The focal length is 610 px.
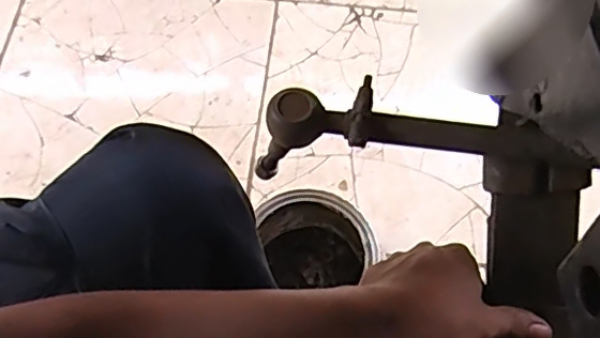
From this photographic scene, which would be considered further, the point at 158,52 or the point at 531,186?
the point at 158,52

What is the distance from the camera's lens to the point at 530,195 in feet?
1.43

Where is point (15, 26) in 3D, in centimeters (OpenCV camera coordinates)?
(-43.6, -21.9, 94.0)

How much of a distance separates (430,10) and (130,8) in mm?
470

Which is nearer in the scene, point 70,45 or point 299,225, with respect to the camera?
point 299,225

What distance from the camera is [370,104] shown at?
42.6 cm

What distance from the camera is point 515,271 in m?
0.45

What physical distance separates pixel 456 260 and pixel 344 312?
0.383 ft

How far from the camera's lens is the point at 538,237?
0.44 m

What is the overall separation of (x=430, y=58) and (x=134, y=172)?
0.66m

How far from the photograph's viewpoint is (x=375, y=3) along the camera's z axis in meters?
0.97

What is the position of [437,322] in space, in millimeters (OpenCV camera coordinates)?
(83, 93, 371)

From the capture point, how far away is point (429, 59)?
3.014 feet

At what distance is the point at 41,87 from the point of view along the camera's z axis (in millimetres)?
912

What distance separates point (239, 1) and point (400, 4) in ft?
0.83

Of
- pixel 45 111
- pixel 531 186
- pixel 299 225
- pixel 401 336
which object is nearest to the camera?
pixel 401 336

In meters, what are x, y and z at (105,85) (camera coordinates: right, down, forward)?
(-0.292, -0.126, 0.921)

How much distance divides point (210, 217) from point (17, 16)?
751 mm

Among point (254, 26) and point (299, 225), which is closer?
point (299, 225)

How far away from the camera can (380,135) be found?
0.43m

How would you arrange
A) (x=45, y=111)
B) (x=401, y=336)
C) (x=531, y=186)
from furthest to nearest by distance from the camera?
(x=45, y=111)
(x=531, y=186)
(x=401, y=336)

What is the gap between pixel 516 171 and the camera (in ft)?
1.42

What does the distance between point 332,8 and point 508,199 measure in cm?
60.3
